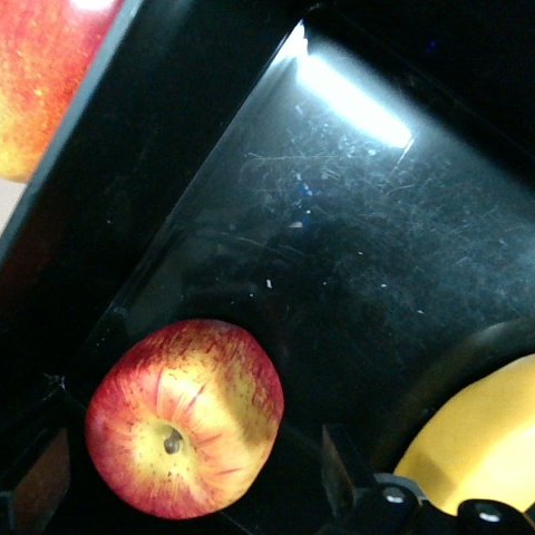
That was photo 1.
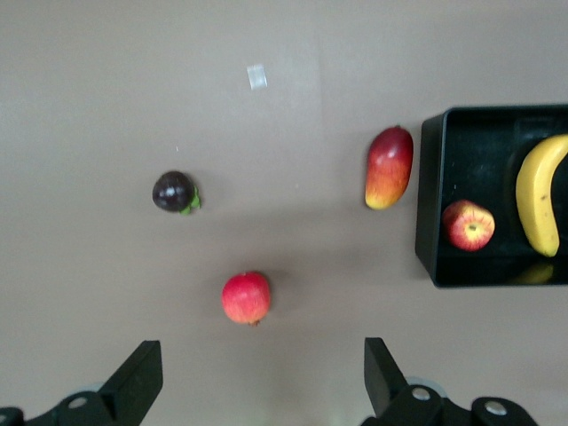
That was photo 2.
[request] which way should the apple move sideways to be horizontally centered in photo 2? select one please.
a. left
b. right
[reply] a
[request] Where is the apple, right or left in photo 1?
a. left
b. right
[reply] a
